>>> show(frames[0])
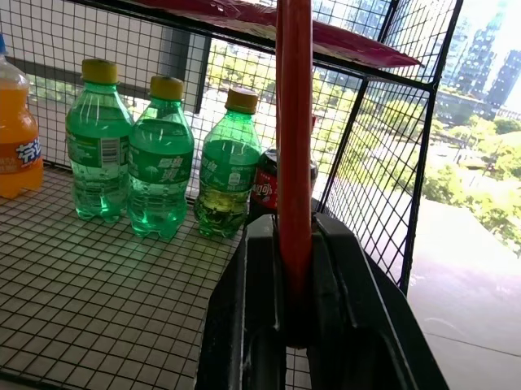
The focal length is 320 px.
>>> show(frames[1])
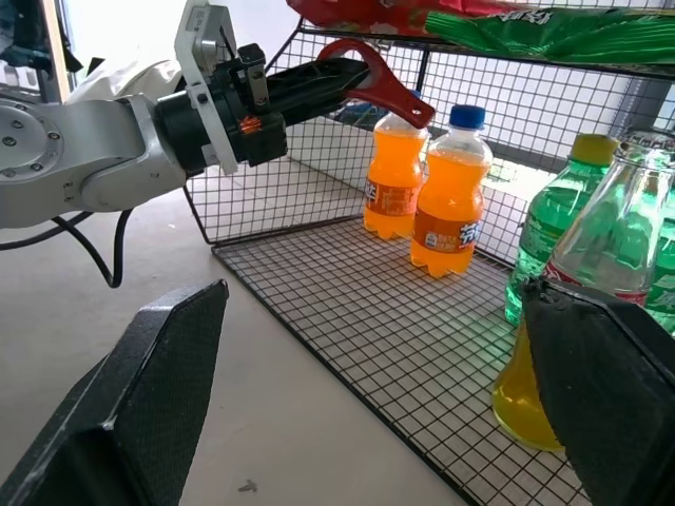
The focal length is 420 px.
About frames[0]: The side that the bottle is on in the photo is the left.
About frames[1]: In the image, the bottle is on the right.
